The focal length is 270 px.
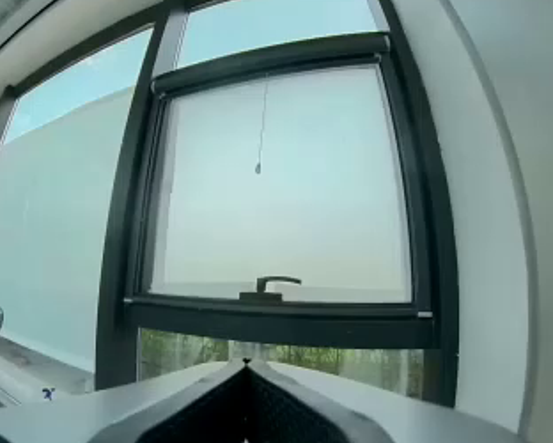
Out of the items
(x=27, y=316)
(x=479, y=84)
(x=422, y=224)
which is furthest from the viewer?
(x=27, y=316)

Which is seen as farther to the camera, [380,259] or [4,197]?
[4,197]

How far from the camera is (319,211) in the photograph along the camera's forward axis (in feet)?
2.458

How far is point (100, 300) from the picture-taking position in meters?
0.699

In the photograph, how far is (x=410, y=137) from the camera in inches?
26.29

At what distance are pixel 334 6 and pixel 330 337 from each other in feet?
4.041

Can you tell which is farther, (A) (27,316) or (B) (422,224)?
(A) (27,316)

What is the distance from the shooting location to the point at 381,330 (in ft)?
1.932

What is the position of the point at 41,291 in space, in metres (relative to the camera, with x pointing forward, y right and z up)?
(0.885, -1.011, -0.304)

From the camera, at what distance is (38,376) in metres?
0.829

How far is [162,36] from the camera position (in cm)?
93.9

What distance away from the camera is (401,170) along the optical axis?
68.4 centimetres

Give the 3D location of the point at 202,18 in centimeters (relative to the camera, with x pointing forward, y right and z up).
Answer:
(109.7, -33.4, 99.6)

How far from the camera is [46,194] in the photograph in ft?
3.288

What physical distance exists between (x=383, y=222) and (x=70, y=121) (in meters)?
1.475

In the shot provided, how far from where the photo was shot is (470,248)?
0.488m

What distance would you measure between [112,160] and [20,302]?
0.847 m

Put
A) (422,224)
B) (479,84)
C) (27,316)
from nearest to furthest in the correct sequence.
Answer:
(479,84), (422,224), (27,316)

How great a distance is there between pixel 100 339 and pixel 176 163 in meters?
0.631

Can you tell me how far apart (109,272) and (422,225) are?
87.8cm

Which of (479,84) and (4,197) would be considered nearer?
(479,84)

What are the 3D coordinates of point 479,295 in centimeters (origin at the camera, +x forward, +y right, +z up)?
(44.4, 38.8, -13.5)

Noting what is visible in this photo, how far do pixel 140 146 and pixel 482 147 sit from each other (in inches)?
36.69
